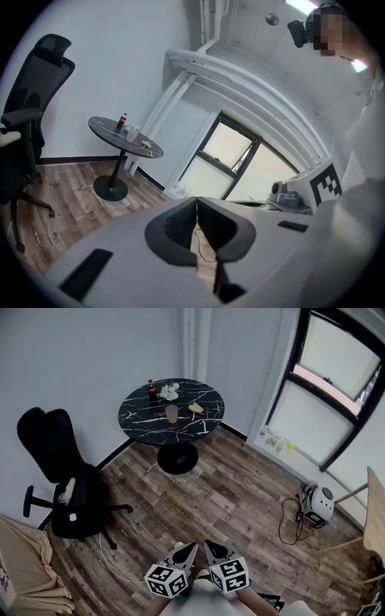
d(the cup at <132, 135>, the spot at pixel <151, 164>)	0.97 meters
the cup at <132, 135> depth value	0.62 meters
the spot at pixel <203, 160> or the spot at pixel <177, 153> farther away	The spot at pixel <203, 160>
